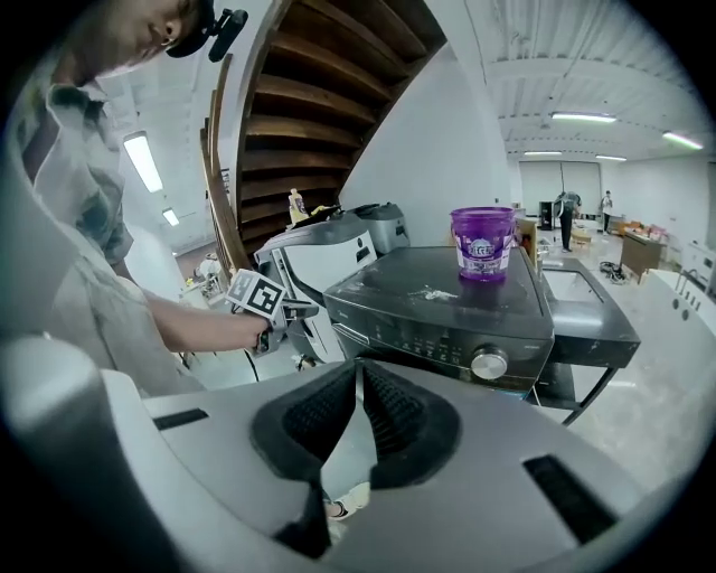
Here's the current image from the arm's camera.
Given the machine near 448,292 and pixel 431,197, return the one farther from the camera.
The more distant is pixel 431,197.
